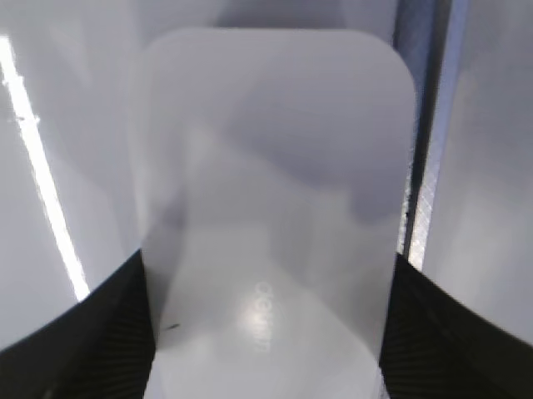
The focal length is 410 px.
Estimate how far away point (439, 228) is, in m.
0.151
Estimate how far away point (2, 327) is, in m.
0.177
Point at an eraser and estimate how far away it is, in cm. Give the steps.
Pixel: (271, 208)
Opposite edges: (148, 213), (399, 214)
Span in pixels = sqrt((399 - 148)^2 + (214 - 213)^2) = 251 px
Real span: about 5.7 cm
Depth = focal length * real span / span in pixels = 410 * 5.7 / 251 = 9.3 cm
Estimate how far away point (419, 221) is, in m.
0.143
